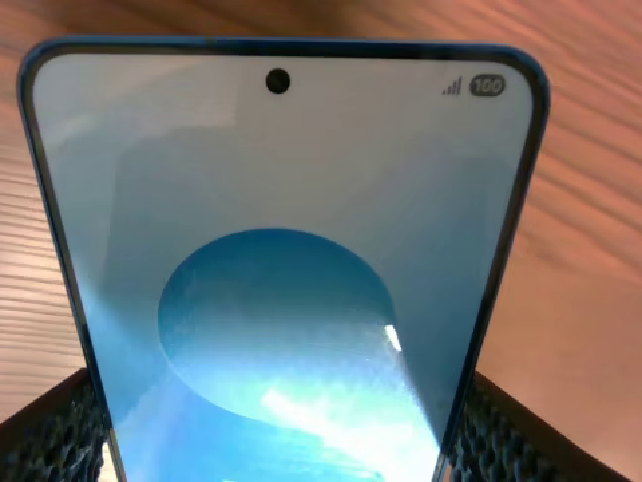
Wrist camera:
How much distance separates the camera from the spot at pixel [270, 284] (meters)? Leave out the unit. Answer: 0.074
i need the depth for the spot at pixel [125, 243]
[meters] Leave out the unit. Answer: 0.069
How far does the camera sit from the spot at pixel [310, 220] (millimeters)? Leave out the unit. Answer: 69
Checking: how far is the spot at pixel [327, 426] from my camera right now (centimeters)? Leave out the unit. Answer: 9.0
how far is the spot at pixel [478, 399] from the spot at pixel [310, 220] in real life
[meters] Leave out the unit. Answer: 0.050
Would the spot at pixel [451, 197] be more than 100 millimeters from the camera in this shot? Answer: No.
